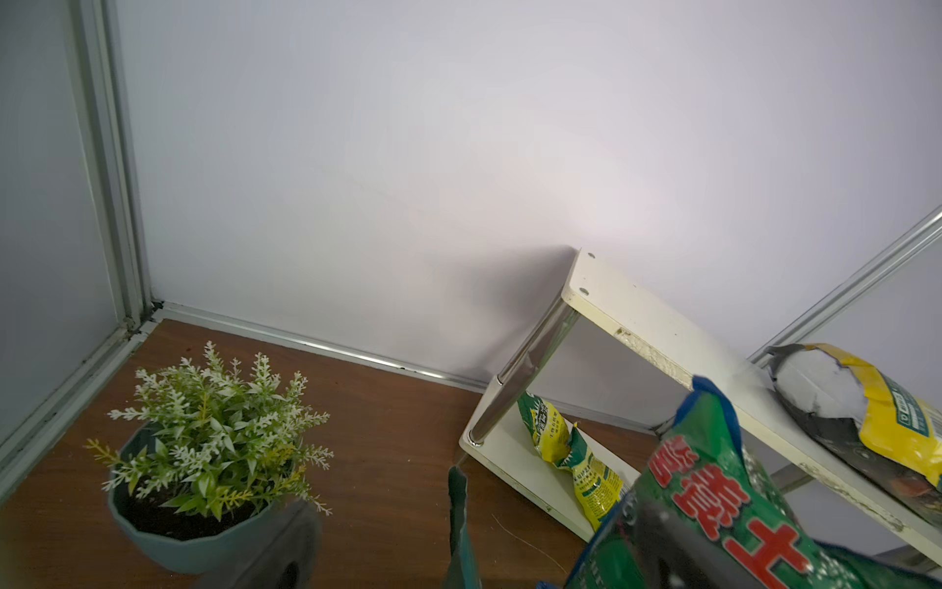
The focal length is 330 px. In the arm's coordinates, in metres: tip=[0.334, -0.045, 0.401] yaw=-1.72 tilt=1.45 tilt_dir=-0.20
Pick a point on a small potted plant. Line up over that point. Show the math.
Small potted plant: pixel (215, 448)
Where the gripper would land: below the image
Offset right in the image ≈ -0.124 m
Offset up in the image ≈ 0.106 m
Image right, in the arm's axes = (cos(yaw), sin(yaw)) = (cos(-1.72), sin(-1.72)) = (-0.149, -0.989)
Image up, in the arm's axes = (-sin(yaw), cos(yaw)) = (0.989, -0.149)
Move = offset right · image right + offset up · image up = -0.124 · (-0.149, -0.989) + 0.106 · (0.989, -0.149) = (0.123, 0.107) m
New position = tip + move = (0.334, -0.045) + (0.123, 0.107) = (0.457, 0.062) m
Length of the move = √(0.123² + 0.107²) = 0.163 m
Lined up to begin with (within 0.02 m)? 0.163 ≥ 0.02, so no
